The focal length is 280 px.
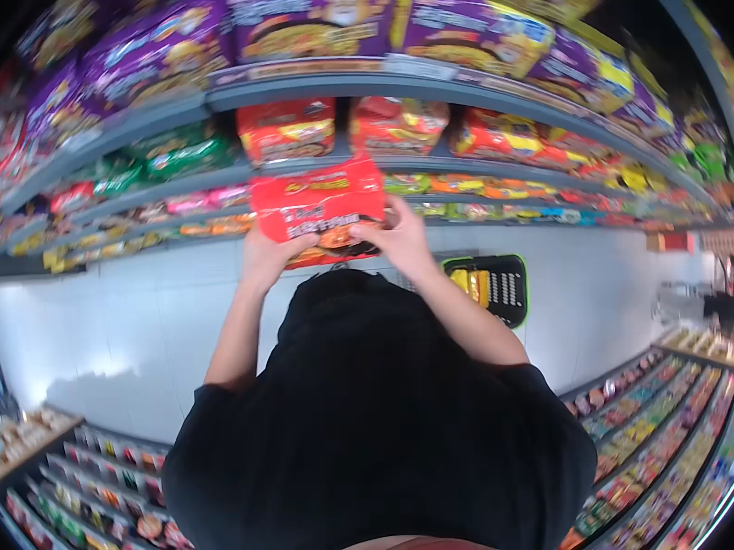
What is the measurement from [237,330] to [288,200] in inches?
8.41

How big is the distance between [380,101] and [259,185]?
10.92 inches

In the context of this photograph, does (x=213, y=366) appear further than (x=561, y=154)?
No

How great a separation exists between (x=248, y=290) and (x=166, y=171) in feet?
1.381

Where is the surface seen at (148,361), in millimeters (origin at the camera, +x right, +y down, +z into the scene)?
(-1527, 600, 1460)

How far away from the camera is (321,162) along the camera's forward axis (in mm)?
627

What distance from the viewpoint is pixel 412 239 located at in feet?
1.404

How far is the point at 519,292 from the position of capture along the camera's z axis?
1312 millimetres

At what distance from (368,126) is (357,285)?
1.094 ft

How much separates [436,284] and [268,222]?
0.898 ft

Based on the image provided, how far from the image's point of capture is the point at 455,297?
42.1 centimetres

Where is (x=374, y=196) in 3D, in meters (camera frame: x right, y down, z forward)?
(0.012, -0.117, 0.411)

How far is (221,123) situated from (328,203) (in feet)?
1.098

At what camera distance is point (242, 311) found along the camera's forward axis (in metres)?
0.401

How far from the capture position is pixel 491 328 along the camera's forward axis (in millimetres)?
415

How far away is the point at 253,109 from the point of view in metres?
0.474

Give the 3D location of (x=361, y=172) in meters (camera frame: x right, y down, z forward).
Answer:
(-0.009, -0.159, 0.415)

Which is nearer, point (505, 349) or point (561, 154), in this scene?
point (505, 349)

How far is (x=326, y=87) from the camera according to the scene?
0.408 meters

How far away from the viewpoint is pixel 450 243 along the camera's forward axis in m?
1.660
